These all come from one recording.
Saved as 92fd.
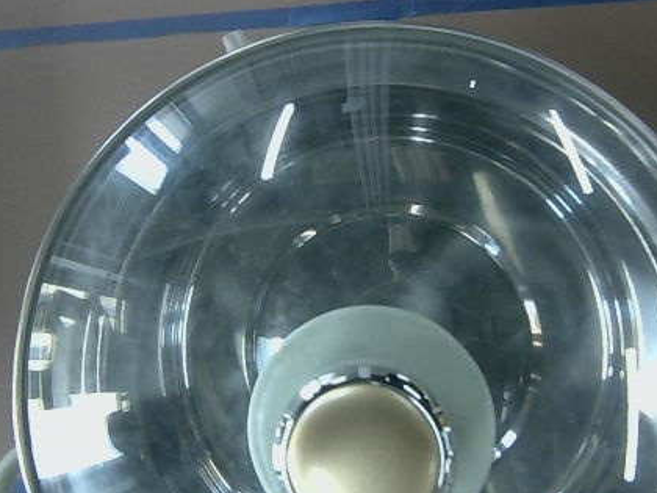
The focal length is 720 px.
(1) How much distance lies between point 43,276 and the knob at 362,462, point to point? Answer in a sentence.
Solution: The distance separating point 43,276 and the knob at 362,462 is roughly 5.3 inches.
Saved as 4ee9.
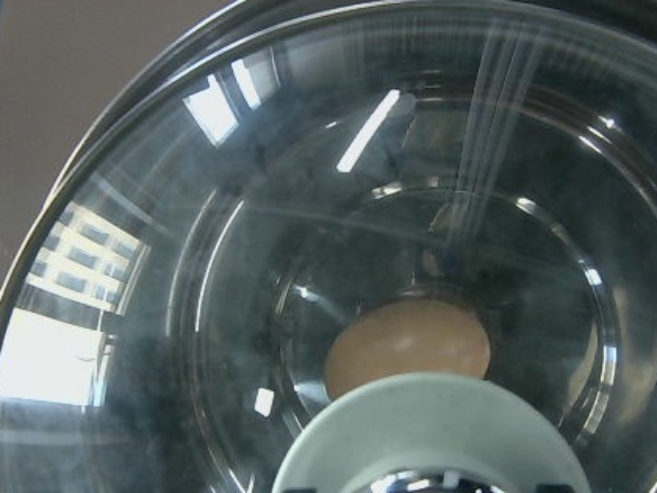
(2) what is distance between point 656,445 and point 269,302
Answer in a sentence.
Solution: The vector from point 656,445 to point 269,302 has a length of 5.6 inches.
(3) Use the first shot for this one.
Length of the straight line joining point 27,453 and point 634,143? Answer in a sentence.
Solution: The distance from point 27,453 to point 634,143 is 8.7 inches.
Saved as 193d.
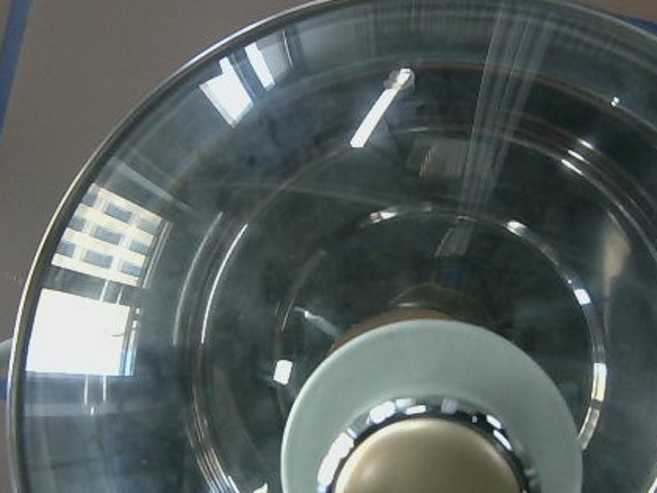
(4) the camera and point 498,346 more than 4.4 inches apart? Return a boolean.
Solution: true
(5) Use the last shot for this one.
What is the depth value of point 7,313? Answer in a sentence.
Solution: From the lens, point 7,313 is about 14.3 inches away.
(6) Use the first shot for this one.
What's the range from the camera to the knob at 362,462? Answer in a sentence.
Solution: From where the picture was taken, the knob at 362,462 is about 6.7 inches away.
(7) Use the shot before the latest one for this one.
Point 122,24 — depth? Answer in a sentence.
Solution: Point 122,24 sits 13.2 inches from the camera.
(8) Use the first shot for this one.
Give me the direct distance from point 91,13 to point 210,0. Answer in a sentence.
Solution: The distance separating point 91,13 and point 210,0 is roughly 2.5 inches.
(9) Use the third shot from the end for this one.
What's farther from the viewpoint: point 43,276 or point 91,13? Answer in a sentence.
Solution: Comparing point 43,276 with point 91,13, the object at greater depth is point 91,13.
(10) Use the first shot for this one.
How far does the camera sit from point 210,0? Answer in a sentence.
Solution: Measured from the camera, point 210,0 is 14.9 inches away.
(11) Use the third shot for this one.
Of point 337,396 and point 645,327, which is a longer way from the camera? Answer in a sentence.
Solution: Depth comparison of point 337,396 and point 645,327: the farther is point 645,327.
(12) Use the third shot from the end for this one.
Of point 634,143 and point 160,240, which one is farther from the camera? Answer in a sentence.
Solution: Of point 160,240 and point 634,143, the more distant from the viewpoint is point 160,240.
